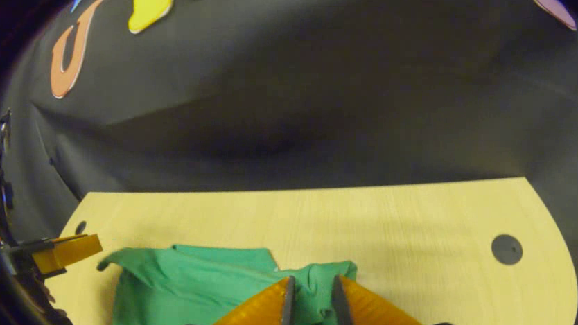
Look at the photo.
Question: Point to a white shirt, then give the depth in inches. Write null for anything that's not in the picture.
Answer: null

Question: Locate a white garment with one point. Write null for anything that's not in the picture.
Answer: null

Question: Camera distance of the table at (421, 242)? Write null for anything that's not in the picture.
Answer: 8.2 inches

